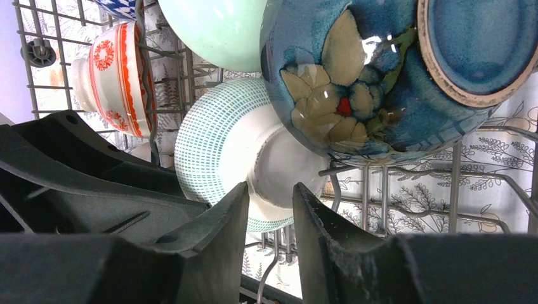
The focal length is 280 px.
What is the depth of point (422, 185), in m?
0.193
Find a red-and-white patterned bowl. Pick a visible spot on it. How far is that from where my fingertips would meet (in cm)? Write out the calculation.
Where the fingertips would meet: at (270, 188), depth: about 14.9 cm
Red-and-white patterned bowl: at (111, 94), depth: about 22.7 cm
Forward = object depth - fingertip depth = 22.7 - 14.9 = 7.8 cm
Right of the fingertips: about -13.3 cm
Down from the fingertips: about -6.9 cm
Straight-line distance = sqrt(forward^2 + right^2 + down^2) = sqrt(7.8^2 + (-13.3)^2 + (-6.9)^2) = 16.9 cm
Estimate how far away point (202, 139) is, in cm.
16.1
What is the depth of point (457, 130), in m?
0.107
